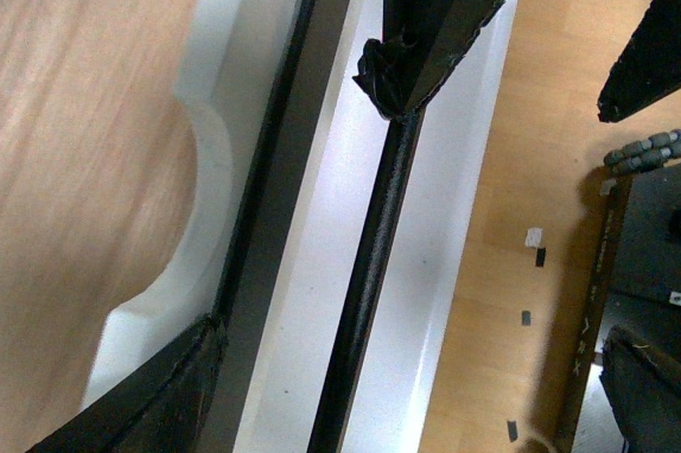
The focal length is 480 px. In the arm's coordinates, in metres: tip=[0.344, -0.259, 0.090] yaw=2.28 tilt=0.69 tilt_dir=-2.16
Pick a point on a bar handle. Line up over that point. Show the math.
Bar handle: pixel (360, 287)
Where the gripper would land: (439, 301)
Error right in the picture ≈ -0.011 m
Error up in the picture ≈ 0.007 m
Picture right, in the arm's axes = (cos(yaw), sin(yaw)) = (cos(2.28), sin(2.28)) = (-0.651, 0.759)
Picture up, in the arm's axes = (-sin(yaw), cos(yaw)) = (-0.759, -0.651)
Move = error right · picture right + error up · picture up = -0.011 · (-0.651, 0.759) + 0.007 · (-0.759, -0.651) = (0.002, -0.013) m
Target = tip + move = (0.344, -0.259) + (0.002, -0.013) = (0.346, -0.272) m
Length of the move = √(0.002² + (-0.013)²) = 0.013 m
Lined up before the move (within 0.02 m)? 0.013 < 0.02, so yes
